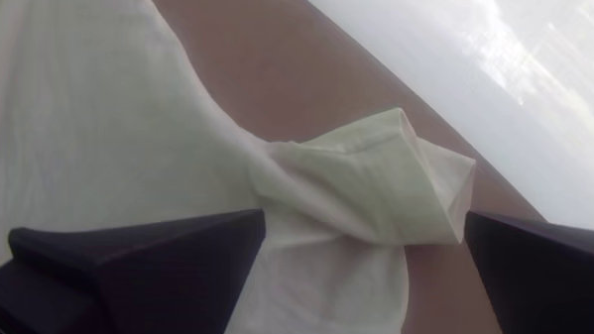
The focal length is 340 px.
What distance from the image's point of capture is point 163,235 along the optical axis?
0.069 m

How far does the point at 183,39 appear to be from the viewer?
0.282 metres

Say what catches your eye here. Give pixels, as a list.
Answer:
- sleeve (378, 177)

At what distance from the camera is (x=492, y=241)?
0.087 meters

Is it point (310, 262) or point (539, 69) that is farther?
point (539, 69)

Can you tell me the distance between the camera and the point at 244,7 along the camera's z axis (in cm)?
29.7

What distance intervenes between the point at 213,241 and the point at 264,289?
0.116 metres

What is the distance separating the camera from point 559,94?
27.2 centimetres

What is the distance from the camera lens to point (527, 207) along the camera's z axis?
0.211 meters

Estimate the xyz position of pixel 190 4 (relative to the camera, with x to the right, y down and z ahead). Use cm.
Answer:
(-11.4, -15.8, 30.6)

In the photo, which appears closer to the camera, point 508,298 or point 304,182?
point 508,298

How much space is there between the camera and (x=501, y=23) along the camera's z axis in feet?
0.992

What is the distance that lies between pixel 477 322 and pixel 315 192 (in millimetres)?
140

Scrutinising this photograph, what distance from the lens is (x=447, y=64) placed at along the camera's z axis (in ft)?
1.107

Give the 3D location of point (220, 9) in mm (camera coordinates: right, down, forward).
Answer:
(-79, -148, 299)

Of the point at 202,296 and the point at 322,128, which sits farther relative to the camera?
the point at 322,128

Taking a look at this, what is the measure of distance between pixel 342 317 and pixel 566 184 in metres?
0.277

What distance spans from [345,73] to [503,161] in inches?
7.82
